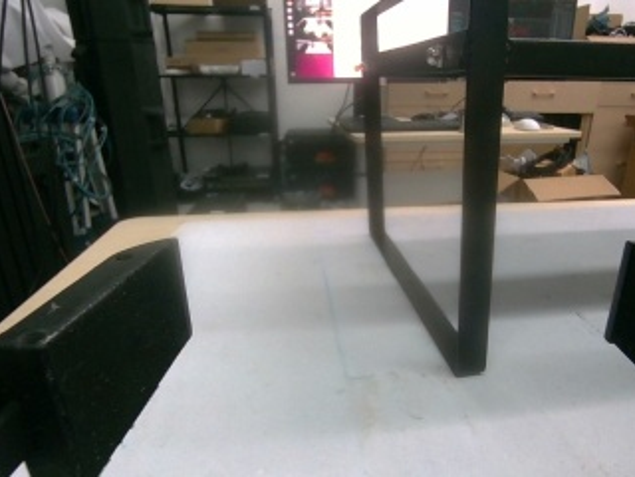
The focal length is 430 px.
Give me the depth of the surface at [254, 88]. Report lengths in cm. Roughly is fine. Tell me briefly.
299 centimeters from the camera.

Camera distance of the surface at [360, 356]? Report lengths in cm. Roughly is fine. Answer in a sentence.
That's 22 centimeters.

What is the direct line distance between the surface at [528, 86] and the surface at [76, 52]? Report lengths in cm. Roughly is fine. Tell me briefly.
Just about 229 centimeters.

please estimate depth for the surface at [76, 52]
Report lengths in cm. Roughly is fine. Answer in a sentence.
It's about 204 centimeters away.

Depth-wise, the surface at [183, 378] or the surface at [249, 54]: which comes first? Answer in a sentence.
That's the surface at [183, 378].

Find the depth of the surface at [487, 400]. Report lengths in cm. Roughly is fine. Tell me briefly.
Close to 19 centimeters.

